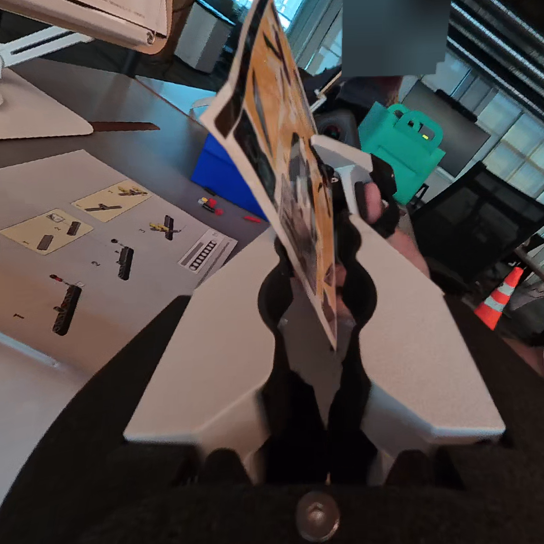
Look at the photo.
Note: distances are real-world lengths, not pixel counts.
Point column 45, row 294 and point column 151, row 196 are 20.0 centimeters apart.
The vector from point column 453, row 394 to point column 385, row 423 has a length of 1.4 centimeters.
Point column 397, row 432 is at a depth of 6.6 centimeters.
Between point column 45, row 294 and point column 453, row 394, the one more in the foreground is point column 453, row 394.
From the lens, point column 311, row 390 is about 31.5 centimeters away.
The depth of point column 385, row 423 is 6.7 centimeters.
